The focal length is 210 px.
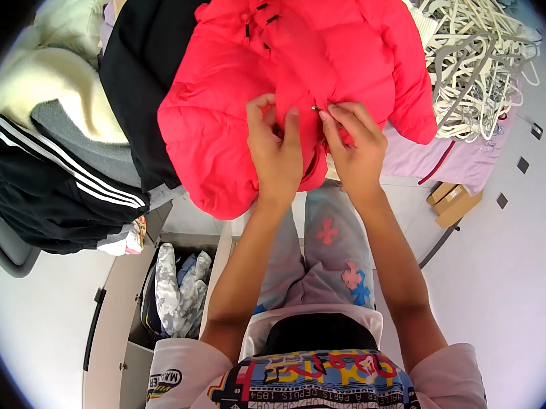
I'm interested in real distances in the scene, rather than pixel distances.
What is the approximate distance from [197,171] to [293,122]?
17.4 cm

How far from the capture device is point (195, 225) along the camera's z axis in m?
1.771

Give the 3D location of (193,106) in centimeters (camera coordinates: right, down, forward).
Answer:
(-11.1, -13.6, 25.3)

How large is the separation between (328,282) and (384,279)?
0.178m

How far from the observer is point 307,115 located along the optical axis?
25.7 cm

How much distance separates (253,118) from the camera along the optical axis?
230 mm

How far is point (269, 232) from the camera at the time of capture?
0.270 meters

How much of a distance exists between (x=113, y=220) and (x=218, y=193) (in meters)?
0.341

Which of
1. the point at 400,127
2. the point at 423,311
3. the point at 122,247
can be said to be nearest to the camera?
the point at 423,311

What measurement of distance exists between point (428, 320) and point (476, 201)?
1.712 metres

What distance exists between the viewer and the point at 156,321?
126.3 centimetres

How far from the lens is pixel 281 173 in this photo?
243mm

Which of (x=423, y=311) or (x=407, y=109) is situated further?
(x=407, y=109)

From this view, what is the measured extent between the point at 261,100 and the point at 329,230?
44.1cm

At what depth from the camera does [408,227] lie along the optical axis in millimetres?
1652

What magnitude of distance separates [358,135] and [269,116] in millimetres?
112

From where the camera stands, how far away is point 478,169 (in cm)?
59.5

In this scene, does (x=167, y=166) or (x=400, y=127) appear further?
(x=400, y=127)

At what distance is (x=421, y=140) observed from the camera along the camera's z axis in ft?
1.497

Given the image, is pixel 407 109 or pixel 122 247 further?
pixel 122 247

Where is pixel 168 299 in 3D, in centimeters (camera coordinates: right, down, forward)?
(-78.7, 68.9, 129.8)

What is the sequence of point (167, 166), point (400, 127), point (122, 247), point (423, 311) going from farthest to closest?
point (122, 247) → point (400, 127) → point (167, 166) → point (423, 311)

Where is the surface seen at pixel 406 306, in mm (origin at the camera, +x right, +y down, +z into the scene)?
(212, 163, 258)
